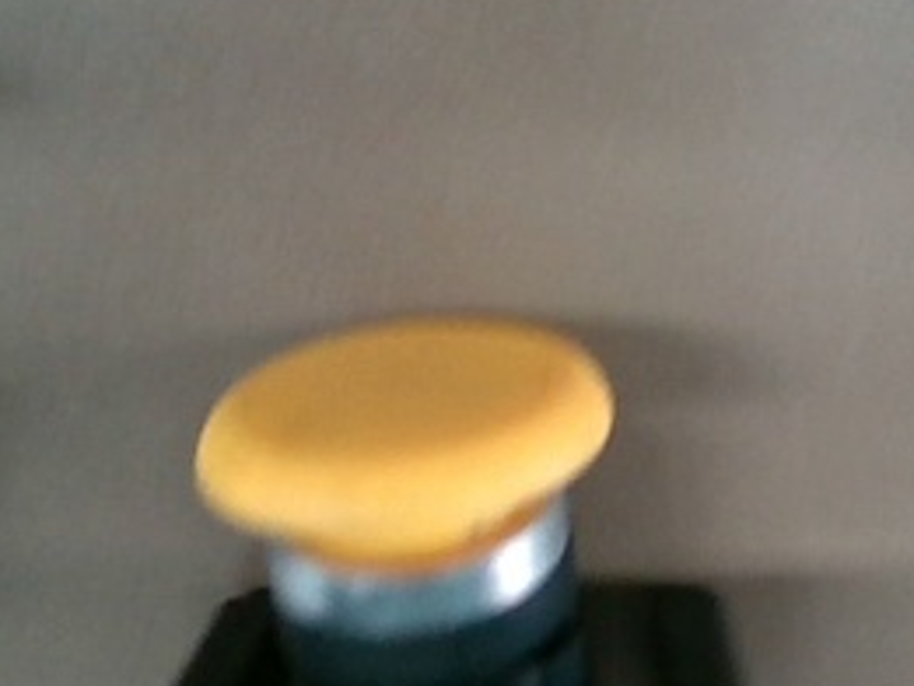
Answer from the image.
the yellow-cap button near <400, 442> camera depth: 5 in
